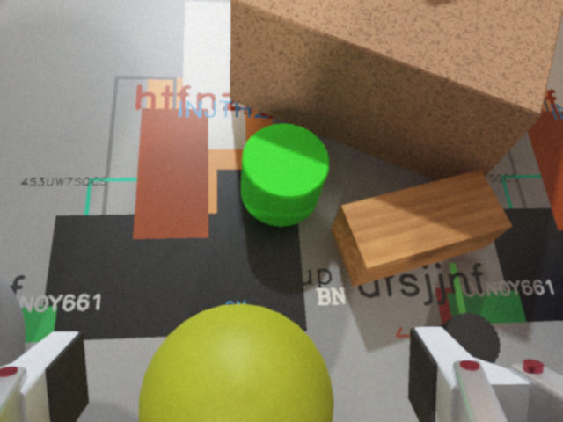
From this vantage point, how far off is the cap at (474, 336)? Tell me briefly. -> Somewhere near 201 mm.
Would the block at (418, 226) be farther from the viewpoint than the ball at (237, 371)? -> Yes
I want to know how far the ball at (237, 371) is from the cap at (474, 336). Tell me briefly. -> Estimated: 101 mm.
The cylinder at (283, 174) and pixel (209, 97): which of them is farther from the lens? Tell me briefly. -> Pixel (209, 97) is the farther one.
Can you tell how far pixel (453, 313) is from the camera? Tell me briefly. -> About 236 mm from the camera.
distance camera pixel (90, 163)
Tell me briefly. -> That's 252 mm.
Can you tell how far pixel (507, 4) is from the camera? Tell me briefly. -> I'd estimate 228 mm.
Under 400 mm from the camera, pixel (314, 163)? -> Yes
